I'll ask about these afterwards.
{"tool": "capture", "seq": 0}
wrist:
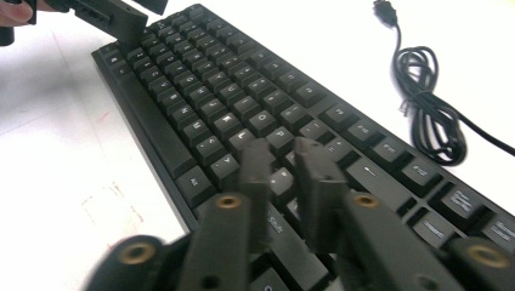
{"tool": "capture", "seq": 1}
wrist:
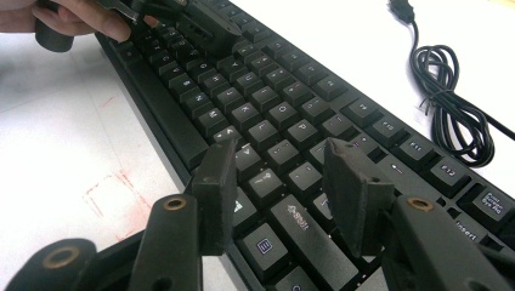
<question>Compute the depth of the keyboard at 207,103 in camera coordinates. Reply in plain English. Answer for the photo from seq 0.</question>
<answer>18.9 centimetres.</answer>
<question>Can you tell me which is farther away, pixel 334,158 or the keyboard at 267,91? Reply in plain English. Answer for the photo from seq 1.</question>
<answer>The farther one is the keyboard at 267,91.</answer>
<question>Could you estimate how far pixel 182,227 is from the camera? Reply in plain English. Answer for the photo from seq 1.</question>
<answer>That's 6.1 centimetres.</answer>
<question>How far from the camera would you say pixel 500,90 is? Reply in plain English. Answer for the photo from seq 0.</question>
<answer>Depth: 19.9 centimetres.</answer>
